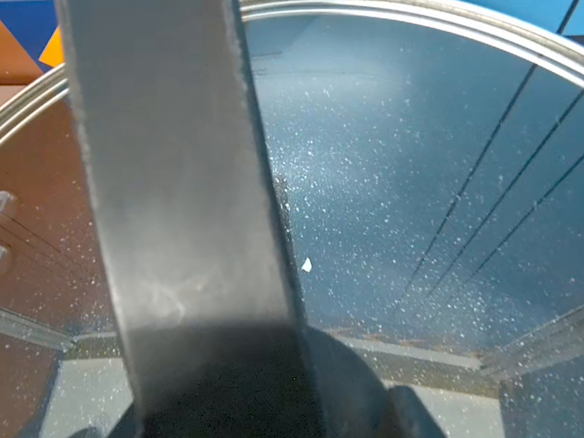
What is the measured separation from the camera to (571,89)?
0.450 feet

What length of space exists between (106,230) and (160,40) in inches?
1.30

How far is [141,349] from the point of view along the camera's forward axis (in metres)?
0.08

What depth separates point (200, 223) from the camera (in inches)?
3.17

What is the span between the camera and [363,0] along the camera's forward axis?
137 millimetres

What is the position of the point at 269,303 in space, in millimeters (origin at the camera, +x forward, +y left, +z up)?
(81, 4, -13)

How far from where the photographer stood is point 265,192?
0.08 meters

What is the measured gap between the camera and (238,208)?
0.08 m

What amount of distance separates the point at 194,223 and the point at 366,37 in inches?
3.65

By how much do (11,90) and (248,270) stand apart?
31.5 centimetres

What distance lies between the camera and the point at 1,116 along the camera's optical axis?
0.15m

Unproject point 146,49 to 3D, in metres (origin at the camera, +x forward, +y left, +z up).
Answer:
(0.080, 0.027, 0.029)

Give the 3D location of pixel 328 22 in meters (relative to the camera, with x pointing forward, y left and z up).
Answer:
(0.142, -0.011, 0.059)

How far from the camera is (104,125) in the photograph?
0.265 ft

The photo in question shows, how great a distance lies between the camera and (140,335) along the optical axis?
0.273ft
